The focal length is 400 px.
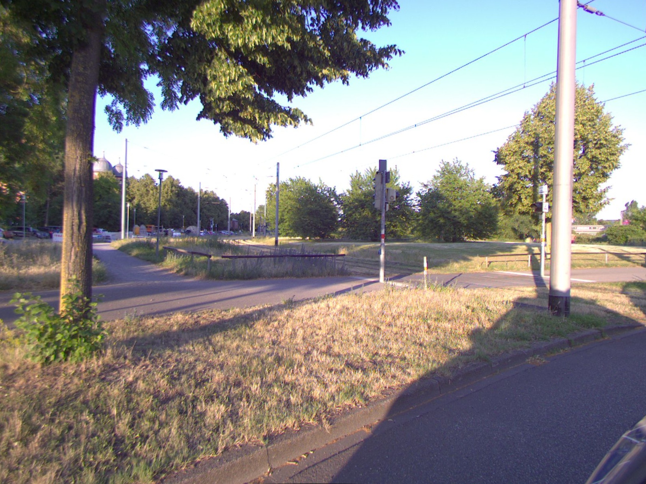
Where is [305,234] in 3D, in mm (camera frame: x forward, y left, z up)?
(51890, 2254, 895)

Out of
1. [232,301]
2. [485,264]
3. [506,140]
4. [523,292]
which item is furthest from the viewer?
[506,140]

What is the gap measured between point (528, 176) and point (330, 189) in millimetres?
28608

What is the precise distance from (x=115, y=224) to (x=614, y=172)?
252 ft

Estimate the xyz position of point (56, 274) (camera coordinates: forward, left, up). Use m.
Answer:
(9.34, 6.30, -0.75)

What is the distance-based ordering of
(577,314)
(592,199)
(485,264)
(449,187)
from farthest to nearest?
(449,187), (592,199), (485,264), (577,314)

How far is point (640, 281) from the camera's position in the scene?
13.4m

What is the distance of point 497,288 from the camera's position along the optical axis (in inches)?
473

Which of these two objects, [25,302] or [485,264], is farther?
[485,264]

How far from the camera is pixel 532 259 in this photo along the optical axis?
21.2 meters

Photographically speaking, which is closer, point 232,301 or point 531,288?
point 232,301

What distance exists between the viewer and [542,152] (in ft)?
68.9

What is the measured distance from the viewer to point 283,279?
1240cm

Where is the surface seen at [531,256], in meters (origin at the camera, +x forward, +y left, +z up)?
(23.42, -12.02, -0.80)

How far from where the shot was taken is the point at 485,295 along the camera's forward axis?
9882mm

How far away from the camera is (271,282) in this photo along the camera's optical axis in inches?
455

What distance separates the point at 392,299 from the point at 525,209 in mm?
18554

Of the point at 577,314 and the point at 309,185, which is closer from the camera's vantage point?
the point at 577,314

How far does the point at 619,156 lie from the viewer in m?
19.6

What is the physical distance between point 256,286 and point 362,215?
40.5m

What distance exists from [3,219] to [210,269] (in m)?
51.9

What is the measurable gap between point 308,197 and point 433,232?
1619 cm

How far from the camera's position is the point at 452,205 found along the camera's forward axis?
47.1 m
